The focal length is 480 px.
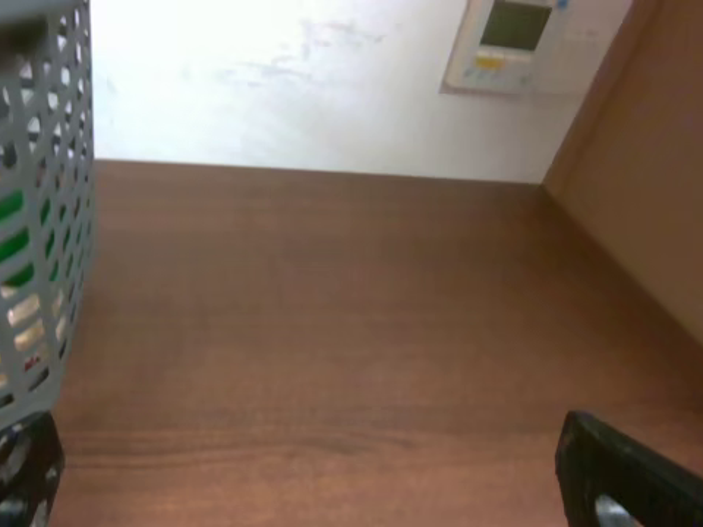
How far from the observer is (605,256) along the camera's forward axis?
660 millimetres

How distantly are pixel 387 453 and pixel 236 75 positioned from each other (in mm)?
452

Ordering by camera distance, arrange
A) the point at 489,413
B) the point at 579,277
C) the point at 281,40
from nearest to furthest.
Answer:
the point at 489,413
the point at 281,40
the point at 579,277

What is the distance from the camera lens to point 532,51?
0.63 metres

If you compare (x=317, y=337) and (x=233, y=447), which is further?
(x=317, y=337)

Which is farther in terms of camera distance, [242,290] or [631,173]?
[631,173]

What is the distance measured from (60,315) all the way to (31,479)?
10.09 inches

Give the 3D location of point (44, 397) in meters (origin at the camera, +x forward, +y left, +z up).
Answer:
(0.306, 0.209, -0.092)

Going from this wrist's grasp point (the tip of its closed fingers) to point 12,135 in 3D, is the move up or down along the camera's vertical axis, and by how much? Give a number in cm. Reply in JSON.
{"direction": "up", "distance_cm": 9.0}

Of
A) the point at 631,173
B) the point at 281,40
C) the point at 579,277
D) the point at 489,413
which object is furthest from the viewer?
the point at 631,173

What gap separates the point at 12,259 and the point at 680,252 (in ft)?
2.19

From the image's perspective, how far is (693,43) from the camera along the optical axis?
1.925 ft

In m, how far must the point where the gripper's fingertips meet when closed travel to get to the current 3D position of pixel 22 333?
0.25

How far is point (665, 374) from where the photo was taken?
0.50m

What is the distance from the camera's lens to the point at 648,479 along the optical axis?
7.2 centimetres

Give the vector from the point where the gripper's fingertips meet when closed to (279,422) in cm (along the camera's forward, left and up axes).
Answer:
(26.5, 4.8, -8.7)

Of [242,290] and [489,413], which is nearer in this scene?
[489,413]

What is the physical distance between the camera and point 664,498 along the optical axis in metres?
0.07

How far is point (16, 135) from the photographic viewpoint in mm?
193

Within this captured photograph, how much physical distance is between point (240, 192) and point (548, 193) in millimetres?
485

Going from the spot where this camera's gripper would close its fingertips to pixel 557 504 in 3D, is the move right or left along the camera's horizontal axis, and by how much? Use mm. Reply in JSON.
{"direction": "right", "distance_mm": 159}

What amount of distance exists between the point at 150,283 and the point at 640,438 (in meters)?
0.46

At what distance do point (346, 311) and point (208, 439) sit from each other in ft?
0.60

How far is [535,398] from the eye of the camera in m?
0.44

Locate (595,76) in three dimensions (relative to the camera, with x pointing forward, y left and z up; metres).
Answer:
(0.685, -0.338, 0.260)

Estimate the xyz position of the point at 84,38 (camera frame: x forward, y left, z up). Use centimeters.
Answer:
(30.3, 18.0, 15.2)

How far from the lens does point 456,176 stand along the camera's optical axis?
0.74 metres
